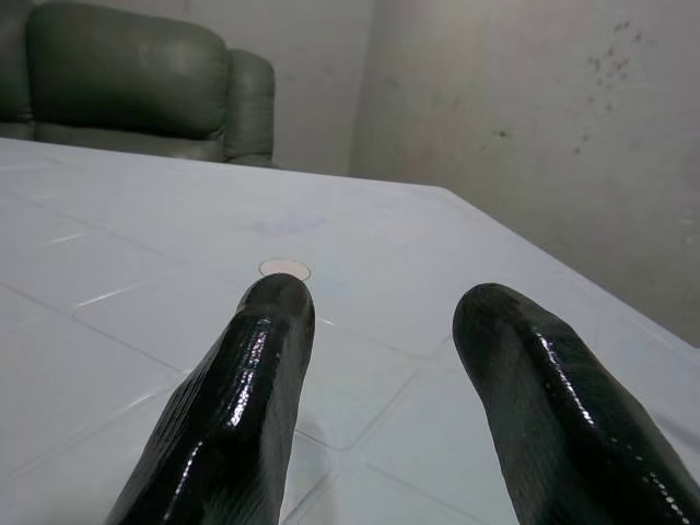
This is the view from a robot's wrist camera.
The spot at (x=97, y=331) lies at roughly 29.1 cm from the camera.
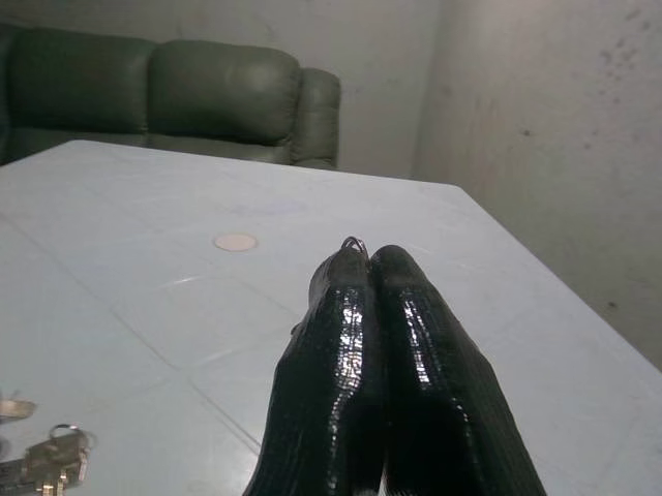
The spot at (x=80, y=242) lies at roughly 44.4 cm from the camera.
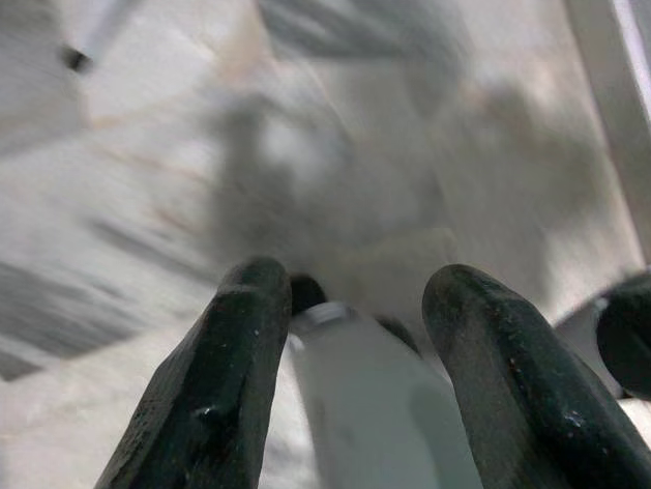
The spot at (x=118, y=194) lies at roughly 59.8 cm from the camera.
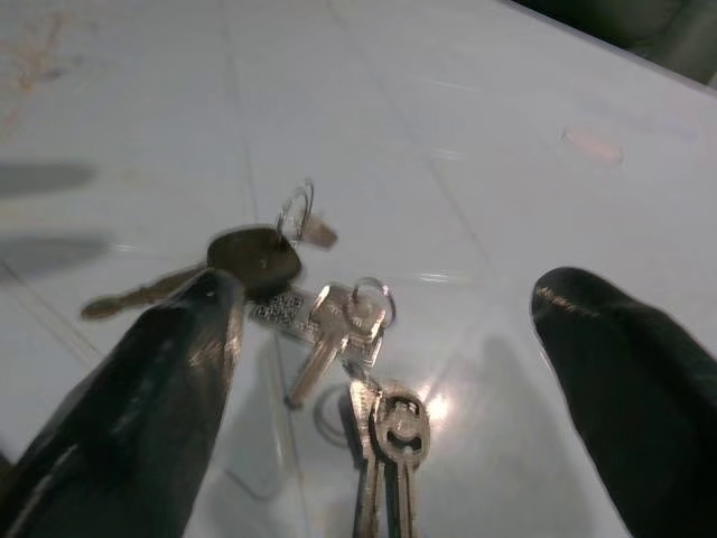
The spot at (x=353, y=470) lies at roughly 13.0 cm from the camera.
